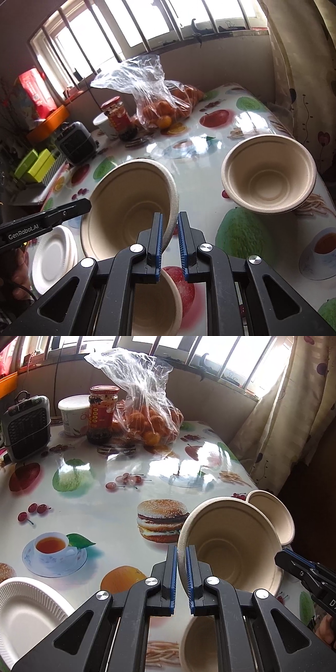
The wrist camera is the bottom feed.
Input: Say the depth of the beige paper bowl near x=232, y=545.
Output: 18.4 cm
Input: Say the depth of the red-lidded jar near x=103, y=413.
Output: 28.1 cm
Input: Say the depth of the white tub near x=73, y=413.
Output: 28.0 cm
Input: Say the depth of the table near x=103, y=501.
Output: 24.6 cm
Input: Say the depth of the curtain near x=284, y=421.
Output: 38.2 cm
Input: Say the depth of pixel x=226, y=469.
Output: 40.0 cm
